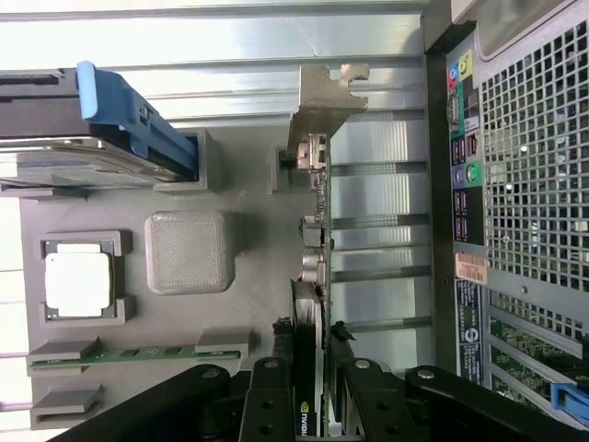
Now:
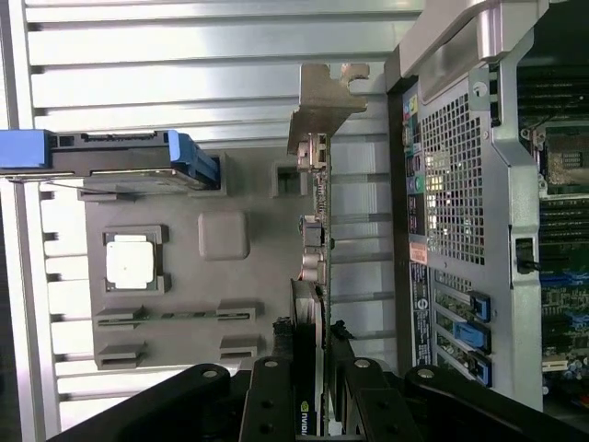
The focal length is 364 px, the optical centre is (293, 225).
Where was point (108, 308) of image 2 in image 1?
[50, 341]
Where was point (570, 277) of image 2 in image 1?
out of view
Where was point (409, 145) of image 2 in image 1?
[458, 121]
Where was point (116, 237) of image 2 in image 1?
[59, 246]
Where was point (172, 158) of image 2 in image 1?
[84, 115]
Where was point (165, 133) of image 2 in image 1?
[75, 71]
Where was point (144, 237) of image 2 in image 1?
[97, 246]
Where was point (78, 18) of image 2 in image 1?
out of view
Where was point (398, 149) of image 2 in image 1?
[441, 129]
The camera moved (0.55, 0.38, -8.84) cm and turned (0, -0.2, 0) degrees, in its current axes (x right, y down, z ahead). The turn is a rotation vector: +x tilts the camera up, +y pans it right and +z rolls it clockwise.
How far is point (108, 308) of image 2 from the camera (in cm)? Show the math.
Same point in image 1: (50, 341)
Lens distortion: small
Without the rotation = (50, 341) rotated by (0, 0.2, 0) degrees = (52, 341)
Shift in x = 52 - 108 = -56 px
Pixels from centre = 52 - 293 = -241 px
Depth = (focal length * move right - pixels from centre * move ahead) / shift = (364 * 0.55 - (-241) * (-8.84)) / (-56) = (200.2 - 2130.44) / (-56) = -1930.24 / (-56) = 34.5 cm
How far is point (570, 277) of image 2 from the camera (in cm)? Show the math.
Same point in image 1: out of view, so can't triangulate
Depth by eye ≈ 35.2 cm
